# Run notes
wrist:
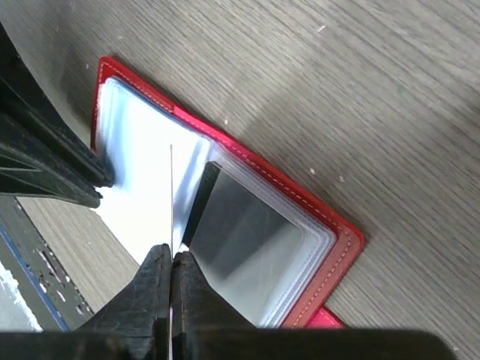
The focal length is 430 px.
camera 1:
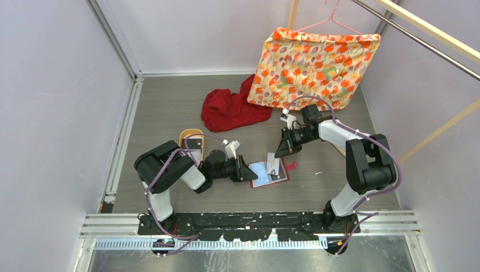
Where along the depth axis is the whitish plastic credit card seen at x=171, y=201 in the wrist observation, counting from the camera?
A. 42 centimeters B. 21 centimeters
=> B
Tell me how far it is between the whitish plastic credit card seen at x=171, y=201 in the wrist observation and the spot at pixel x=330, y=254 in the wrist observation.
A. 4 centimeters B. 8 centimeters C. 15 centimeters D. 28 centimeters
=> B
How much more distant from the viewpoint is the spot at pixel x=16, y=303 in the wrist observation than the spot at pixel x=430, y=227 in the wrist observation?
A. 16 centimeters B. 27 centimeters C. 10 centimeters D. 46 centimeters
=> B
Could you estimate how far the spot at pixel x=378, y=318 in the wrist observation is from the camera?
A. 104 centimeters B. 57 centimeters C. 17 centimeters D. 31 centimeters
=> C
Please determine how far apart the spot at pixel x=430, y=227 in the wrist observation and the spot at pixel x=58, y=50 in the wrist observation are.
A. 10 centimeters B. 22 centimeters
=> B
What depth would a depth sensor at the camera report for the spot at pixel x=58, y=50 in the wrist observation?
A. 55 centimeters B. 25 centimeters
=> B
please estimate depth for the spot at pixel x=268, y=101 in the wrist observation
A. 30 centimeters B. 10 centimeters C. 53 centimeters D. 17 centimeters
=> D
